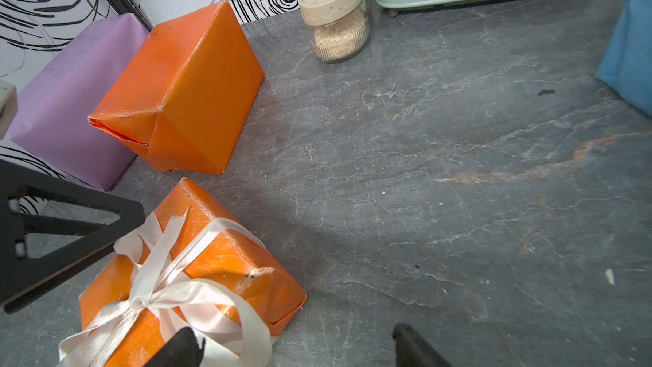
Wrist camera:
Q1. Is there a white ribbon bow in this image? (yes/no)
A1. yes

